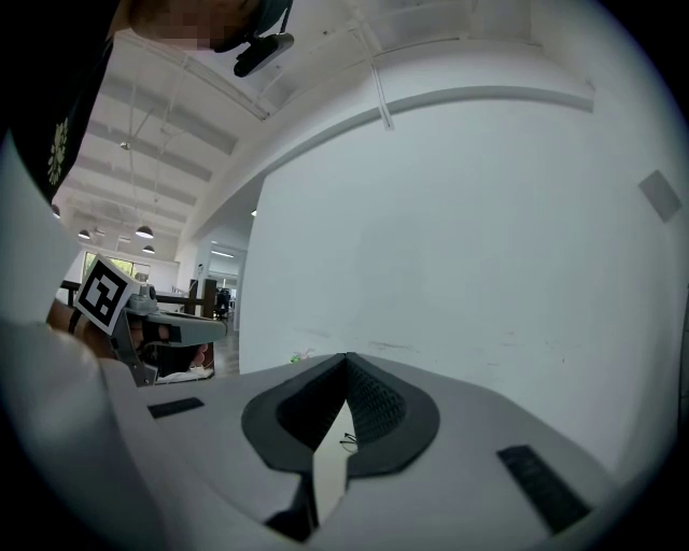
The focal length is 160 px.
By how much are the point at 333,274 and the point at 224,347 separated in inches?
153.91

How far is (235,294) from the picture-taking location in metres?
4.82

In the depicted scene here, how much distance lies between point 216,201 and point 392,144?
254.1cm

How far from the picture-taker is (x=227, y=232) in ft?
13.62

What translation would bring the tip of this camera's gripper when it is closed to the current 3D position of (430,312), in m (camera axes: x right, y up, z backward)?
(0.255, -0.056, -0.333)

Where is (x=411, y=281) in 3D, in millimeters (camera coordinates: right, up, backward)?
(206, -18, -484)

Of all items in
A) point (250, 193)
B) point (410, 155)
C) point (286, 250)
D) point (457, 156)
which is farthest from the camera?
point (250, 193)

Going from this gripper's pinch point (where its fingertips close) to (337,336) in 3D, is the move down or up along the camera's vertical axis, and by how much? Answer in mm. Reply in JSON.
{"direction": "down", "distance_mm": 176}

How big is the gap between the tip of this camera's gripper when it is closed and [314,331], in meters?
0.58

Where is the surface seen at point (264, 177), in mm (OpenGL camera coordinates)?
(-709, 860, -1202)

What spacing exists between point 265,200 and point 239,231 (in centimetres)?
405.6

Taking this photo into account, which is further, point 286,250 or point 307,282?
point 286,250

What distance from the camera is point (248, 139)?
1.86 m

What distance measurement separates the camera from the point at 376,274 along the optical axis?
0.55m

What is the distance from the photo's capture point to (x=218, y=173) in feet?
8.66

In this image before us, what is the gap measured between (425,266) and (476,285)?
15.8cm

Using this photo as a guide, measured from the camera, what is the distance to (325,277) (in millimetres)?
663

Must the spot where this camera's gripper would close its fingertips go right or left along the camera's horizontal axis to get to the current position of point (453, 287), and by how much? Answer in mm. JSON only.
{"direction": "right", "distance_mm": 317}

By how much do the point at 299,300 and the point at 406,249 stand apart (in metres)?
0.50

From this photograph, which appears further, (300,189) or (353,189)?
(300,189)

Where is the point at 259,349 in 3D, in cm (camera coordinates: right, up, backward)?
(-49.7, -42.8, -83.1)

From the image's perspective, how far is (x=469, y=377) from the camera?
0.34 meters

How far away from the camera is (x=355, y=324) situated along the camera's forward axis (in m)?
0.56

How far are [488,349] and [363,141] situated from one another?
1.00 meters

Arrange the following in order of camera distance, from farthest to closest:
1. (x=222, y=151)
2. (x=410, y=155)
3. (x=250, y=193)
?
(x=222, y=151) → (x=250, y=193) → (x=410, y=155)

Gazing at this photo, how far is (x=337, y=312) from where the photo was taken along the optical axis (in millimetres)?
604

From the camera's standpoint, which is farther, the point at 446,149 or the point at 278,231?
the point at 278,231
